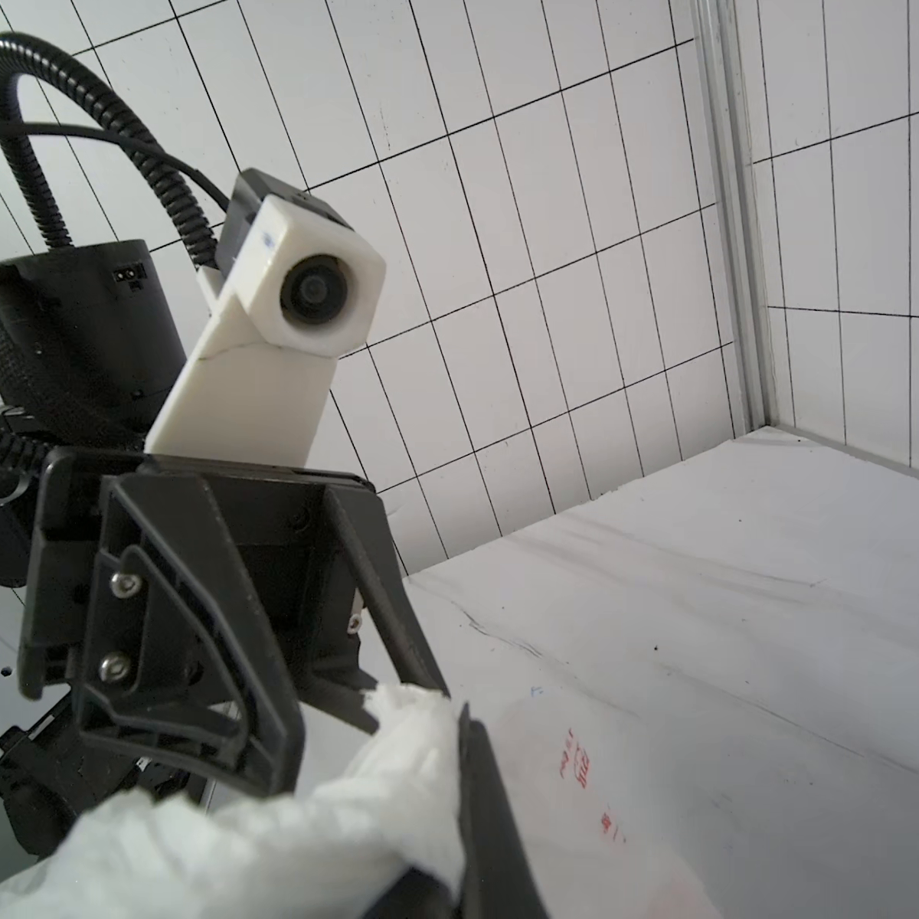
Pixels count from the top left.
fingertips—the bunched handle at x=416, y=740 distance?
Options: 2.0 cm | 3.5 cm
=> 2.0 cm
